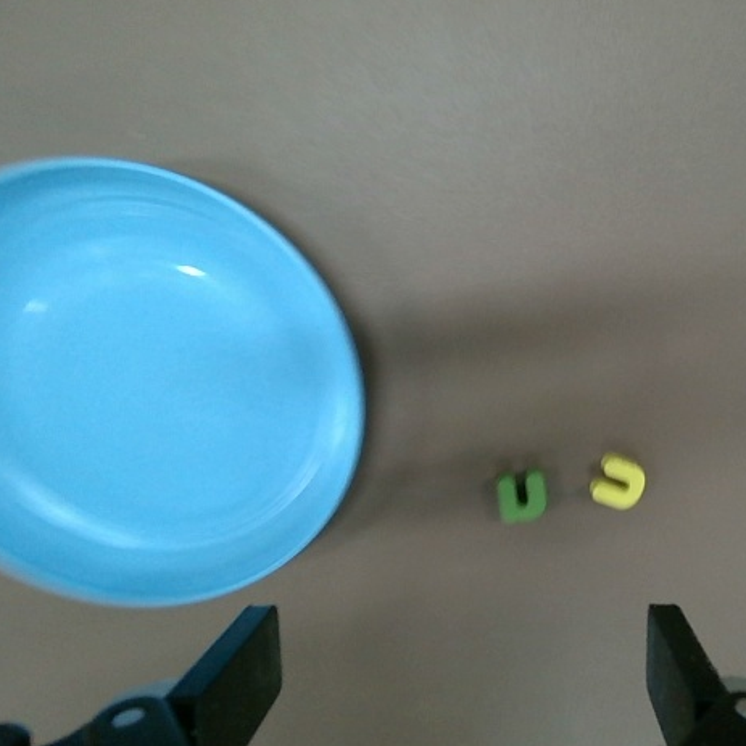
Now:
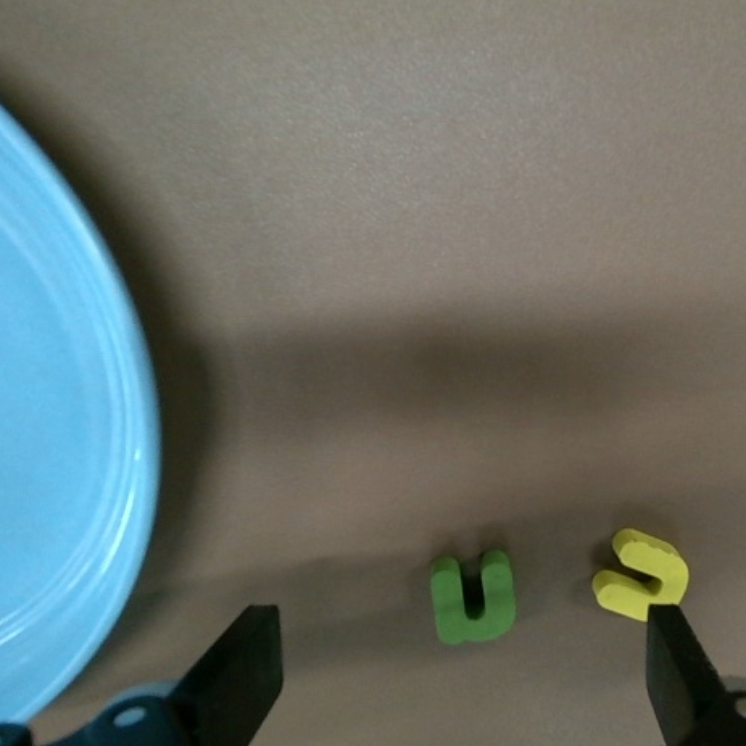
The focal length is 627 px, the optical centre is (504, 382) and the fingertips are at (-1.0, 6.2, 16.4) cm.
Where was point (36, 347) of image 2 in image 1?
[286, 344]
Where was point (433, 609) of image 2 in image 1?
[498, 502]
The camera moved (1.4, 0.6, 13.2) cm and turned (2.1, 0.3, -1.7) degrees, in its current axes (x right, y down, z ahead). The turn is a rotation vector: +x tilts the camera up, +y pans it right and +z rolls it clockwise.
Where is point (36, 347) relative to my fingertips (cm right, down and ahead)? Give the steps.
In image 1: (286, 344)
Lens distortion: small
With the camera's turn undone = (286, 344) rotated by (-2.1, -0.3, 1.7) degrees = (284, 360)
Disparity in x = 284 - 36 = 248 px
Pixels from centre = 284 - 504 = -220 px
Depth = (focal length * move right - pixels from centre * move ahead) / disparity = (627 * 1.4 - (-220) * 13.2) / 248 = (877.8 - (-2904)) / 248 = 3781.8 / 248 = 15.2 cm
Right of the camera ~ -11.5 cm
Down from the camera ~ -0.9 cm
From the fingertips = (right, down, depth) - fingertips = (-11.5, -0.9, 15.2) - (-1.0, 6.2, 16.4) = (-10.5, -7.1, -1.2) cm
Between the fingers? no
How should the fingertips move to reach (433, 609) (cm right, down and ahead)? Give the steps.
In image 1: (498, 502)
Lens distortion: small
With the camera's turn undone = (498, 502) rotated by (-2.1, -0.3, 1.7) degrees = (491, 526)
Disparity in y = 526 - 609 = -83 px
Pixels from centre = 526 - 382 = 144 px
Depth = (focal length * move down - pixels from centre * move ahead) / disparity = (627 * 0.6 - 144 * 13.2) / (-83) = (376.2 - 1900.8) / (-83) = -1524.6 / (-83) = 18.4 cm
Right of the camera = (x - centre x) * depth / focal length = (433 - 504) * 18.4 / 627 = -2.1 cm
Down from the camera = (y - centre y) * depth / focal length = (609 - 382) * 18.4 / 627 = 6.7 cm
From the fingertips = (right, down, depth) - fingertips = (-2.1, 6.7, 18.4) - (-1.0, 6.2, 16.4) = (-1.1, 0.5, 2.0) cm
Between the fingers? no
